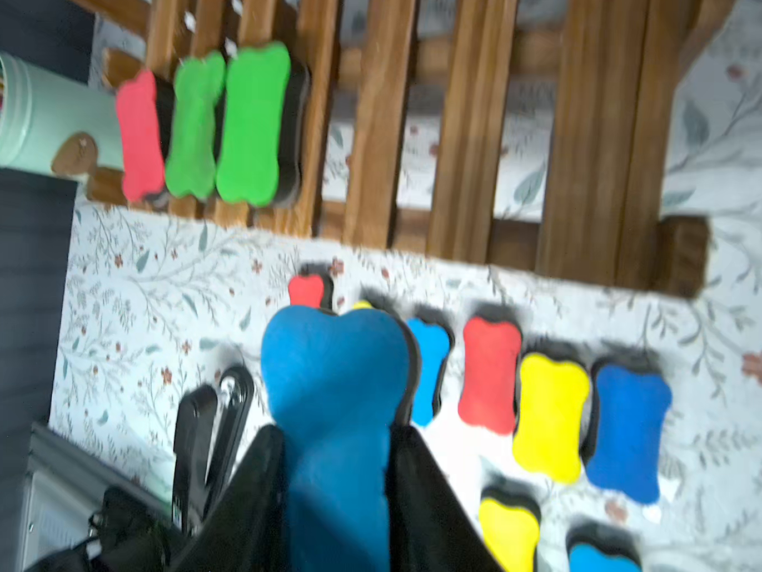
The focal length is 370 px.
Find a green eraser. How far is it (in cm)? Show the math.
Location: (200, 74)
Edge pixels: (188, 194), (201, 59)
Span in the image = sqrt((201 - 188)**2 + (194 - 59)**2) = 136 px
True span ~ 6.8 cm
Distance from the camera = focal length * true span / span in the image = 370 * 6.8 / 136 = 18.5 cm
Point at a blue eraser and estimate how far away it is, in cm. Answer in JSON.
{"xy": [634, 397], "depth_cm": 21.9}
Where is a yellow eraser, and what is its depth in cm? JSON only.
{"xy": [556, 383], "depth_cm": 24.0}
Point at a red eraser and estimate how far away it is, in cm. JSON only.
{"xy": [493, 339], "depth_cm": 26.0}
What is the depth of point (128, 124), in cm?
22.6
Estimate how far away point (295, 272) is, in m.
0.37
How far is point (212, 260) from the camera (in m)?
0.42
